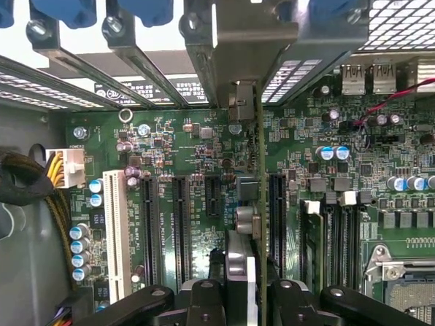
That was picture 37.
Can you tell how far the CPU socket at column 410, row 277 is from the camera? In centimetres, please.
18.1 cm.
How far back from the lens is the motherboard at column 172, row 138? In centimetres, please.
18.5 cm.
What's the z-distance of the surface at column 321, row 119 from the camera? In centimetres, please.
18.1 cm.
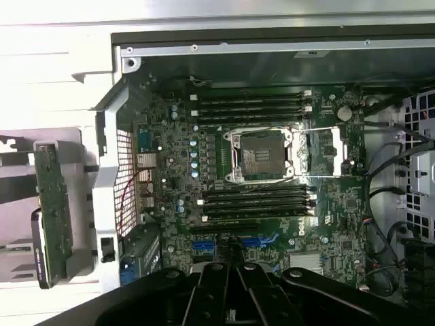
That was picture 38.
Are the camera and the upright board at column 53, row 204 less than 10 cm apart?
No.
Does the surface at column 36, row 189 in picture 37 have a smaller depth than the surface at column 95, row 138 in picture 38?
Yes.
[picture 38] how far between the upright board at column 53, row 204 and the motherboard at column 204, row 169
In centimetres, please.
18.6 cm.
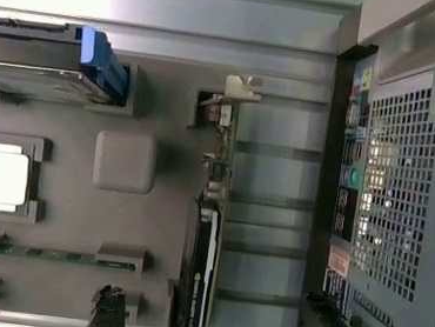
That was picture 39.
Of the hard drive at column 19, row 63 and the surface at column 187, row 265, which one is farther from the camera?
The surface at column 187, row 265.
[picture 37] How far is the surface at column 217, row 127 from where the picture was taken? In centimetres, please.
18.4 cm.
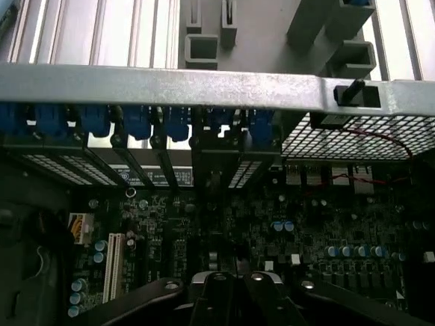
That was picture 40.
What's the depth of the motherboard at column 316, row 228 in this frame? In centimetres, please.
25.4 cm.
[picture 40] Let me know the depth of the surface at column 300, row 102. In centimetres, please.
11.8 cm.
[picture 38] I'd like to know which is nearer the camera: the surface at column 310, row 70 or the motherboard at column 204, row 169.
The surface at column 310, row 70.
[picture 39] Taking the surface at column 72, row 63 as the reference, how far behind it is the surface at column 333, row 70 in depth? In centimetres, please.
16.9 cm.
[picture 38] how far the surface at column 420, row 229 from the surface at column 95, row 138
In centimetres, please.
41.1 cm.
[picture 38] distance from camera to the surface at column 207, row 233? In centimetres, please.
35.9 cm.
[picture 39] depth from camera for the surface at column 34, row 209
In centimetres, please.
34.0 cm.
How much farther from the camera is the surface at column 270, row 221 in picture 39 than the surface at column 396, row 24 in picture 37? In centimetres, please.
26.2 cm.
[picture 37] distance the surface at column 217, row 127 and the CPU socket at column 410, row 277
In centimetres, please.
15.9 cm.
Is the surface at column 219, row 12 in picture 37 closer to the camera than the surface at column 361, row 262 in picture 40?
Yes.
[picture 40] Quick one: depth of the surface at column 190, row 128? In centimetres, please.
15.4 cm.
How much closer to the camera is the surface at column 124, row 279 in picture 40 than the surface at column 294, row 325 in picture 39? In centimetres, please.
14.5 cm.
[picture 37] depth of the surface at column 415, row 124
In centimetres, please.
17.9 cm.
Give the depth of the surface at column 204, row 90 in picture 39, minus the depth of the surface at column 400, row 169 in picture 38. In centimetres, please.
-5.7 cm.
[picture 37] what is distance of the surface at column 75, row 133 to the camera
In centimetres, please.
18.7 cm.
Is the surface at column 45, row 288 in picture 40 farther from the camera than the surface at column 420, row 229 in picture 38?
No.
